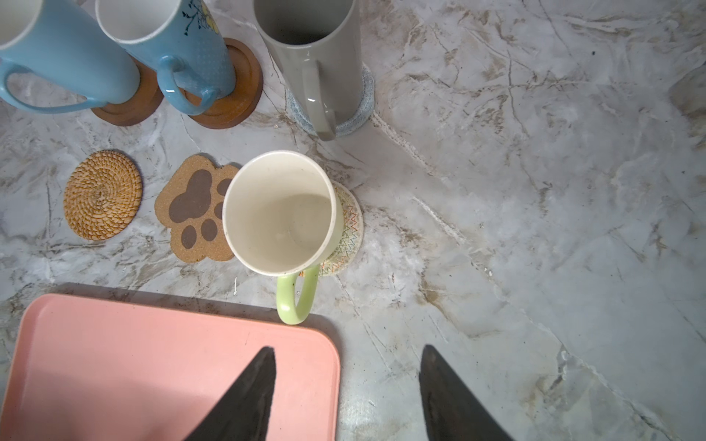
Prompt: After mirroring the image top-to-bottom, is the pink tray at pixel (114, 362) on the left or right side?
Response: Left

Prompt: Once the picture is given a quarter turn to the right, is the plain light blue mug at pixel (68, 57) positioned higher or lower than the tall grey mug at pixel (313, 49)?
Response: Higher

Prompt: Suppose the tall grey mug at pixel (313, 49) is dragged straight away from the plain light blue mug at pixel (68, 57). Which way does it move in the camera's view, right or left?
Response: Right

